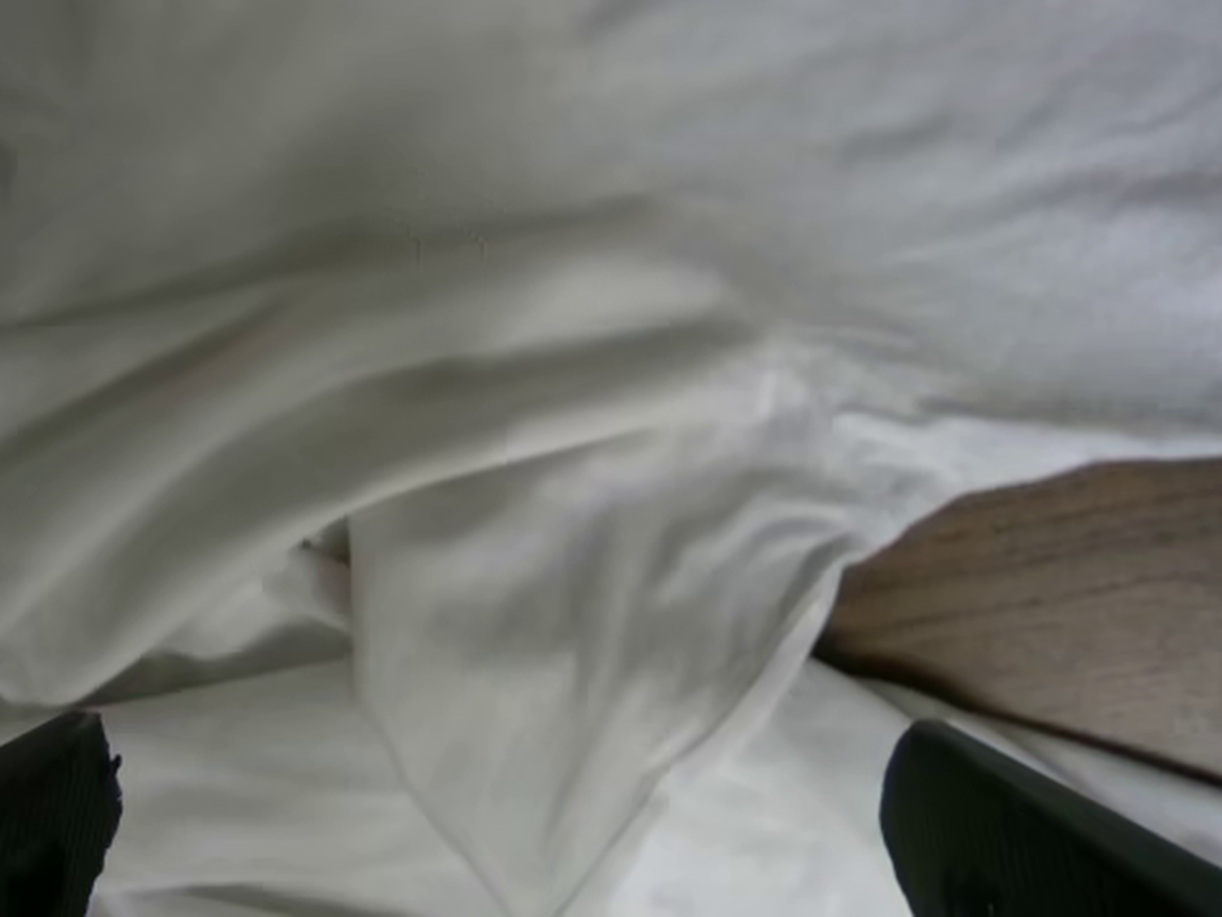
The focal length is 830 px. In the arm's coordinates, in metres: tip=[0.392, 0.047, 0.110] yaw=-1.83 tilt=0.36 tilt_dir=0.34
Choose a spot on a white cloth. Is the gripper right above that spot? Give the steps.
White cloth: pixel (604, 291)
Spot straight below the gripper: (598, 531)
Error right in the picture ~ 0.001 m
Error up in the picture ~ 0.060 m
Picture right, in the arm's axes = (cos(yaw), sin(yaw)) = (cos(-1.83), sin(-1.83)) = (-0.256, -0.967)
Picture up, in the arm's axes = (-sin(yaw), cos(yaw)) = (0.967, -0.256)
Move = error right * picture right + error up * picture up = 0.001 * (-0.256, -0.967) + 0.060 * (0.967, -0.256) = (0.058, -0.016) m
Goal = tip + move = (0.392, 0.047) + (0.058, -0.016) = (0.450, 0.031) m
Distance to move = sqrt(0.058**2 + (-0.016)**2) = 0.060 m
Lined up (within 0.02 m)? 0.060 >= 0.02, so no
